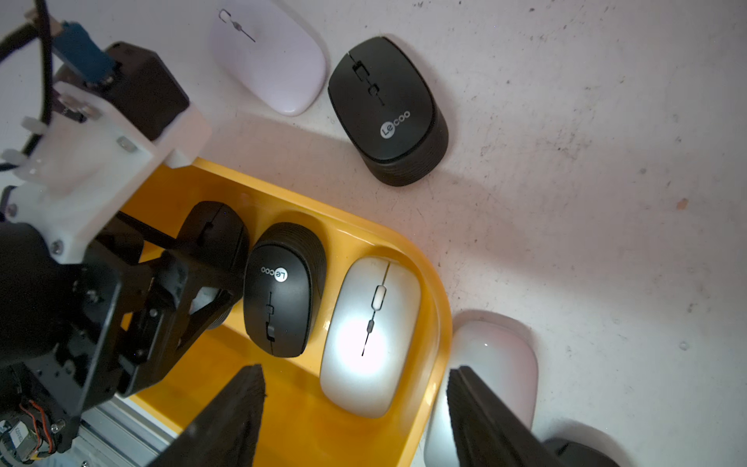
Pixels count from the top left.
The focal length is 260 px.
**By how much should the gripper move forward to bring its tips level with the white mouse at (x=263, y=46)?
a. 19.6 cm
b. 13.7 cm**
a. 19.6 cm

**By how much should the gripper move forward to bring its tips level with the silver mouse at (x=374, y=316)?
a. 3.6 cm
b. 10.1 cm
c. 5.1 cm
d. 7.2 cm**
d. 7.2 cm

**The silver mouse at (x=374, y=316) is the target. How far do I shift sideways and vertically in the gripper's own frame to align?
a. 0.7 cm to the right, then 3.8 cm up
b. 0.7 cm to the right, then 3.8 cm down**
b. 0.7 cm to the right, then 3.8 cm down

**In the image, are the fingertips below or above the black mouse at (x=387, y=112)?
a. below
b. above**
a. below

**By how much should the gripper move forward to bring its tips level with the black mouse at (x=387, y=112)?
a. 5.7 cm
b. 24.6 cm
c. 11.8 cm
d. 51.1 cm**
c. 11.8 cm

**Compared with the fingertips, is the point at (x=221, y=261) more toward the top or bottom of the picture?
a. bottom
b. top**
b. top

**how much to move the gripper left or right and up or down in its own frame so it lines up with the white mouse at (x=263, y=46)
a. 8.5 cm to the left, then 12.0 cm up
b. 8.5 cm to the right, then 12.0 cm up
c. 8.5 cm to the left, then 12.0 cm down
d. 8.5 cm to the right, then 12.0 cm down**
a. 8.5 cm to the left, then 12.0 cm up

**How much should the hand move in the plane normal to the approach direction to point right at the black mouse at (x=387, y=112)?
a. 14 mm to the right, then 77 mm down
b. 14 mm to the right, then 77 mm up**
b. 14 mm to the right, then 77 mm up

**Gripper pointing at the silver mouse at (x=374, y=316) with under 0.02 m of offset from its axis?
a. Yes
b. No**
b. No

